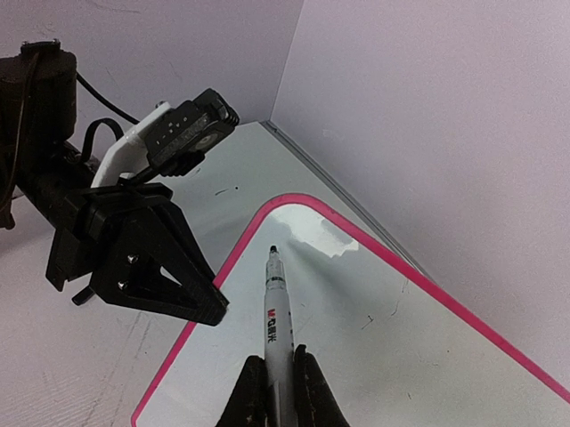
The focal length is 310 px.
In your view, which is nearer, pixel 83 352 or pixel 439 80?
pixel 83 352

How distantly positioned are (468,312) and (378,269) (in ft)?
0.19

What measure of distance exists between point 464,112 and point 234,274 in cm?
39.1

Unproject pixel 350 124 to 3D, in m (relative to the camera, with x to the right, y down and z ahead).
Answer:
(0.133, -0.165, 0.545)

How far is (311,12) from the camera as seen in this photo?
50.9 centimetres

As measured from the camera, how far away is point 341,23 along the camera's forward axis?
468 mm

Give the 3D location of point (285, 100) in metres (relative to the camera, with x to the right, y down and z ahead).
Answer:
(0.015, -0.254, 0.660)

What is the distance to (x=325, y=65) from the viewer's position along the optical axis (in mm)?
536

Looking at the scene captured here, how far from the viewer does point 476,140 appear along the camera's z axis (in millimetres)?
368

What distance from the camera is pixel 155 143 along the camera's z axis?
0.16m

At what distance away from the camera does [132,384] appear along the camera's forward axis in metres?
0.28

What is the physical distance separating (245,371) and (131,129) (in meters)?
0.14

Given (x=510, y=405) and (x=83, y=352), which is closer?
(x=510, y=405)

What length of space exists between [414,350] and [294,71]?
0.60m

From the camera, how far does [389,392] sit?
15.2 centimetres

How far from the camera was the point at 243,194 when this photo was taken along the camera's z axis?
1.664 feet

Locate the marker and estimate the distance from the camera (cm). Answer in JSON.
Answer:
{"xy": [277, 320], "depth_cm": 10.0}

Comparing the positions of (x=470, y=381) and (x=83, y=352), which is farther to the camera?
(x=83, y=352)
